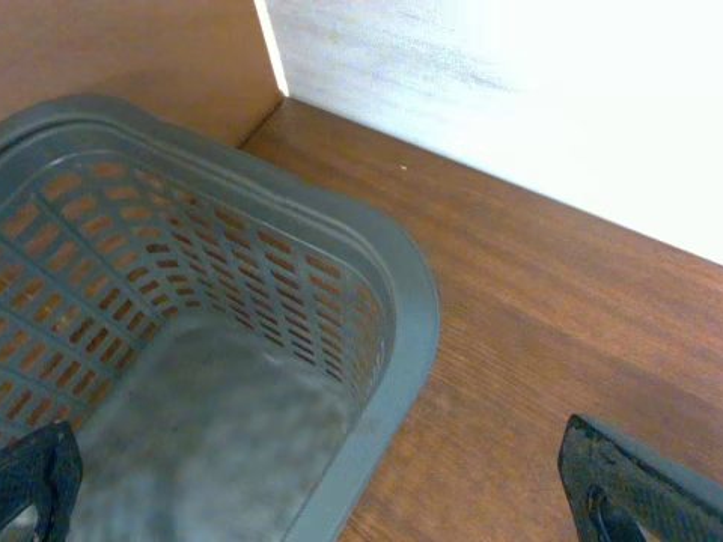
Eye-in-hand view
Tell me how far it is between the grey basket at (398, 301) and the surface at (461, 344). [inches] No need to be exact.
About 12 in
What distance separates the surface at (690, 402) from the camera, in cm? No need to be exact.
About 47 cm
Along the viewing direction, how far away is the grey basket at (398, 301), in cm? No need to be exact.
About 21 cm
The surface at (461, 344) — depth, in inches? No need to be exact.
About 20 in
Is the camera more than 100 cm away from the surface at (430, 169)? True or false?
False
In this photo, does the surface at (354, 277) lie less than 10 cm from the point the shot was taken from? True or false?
False
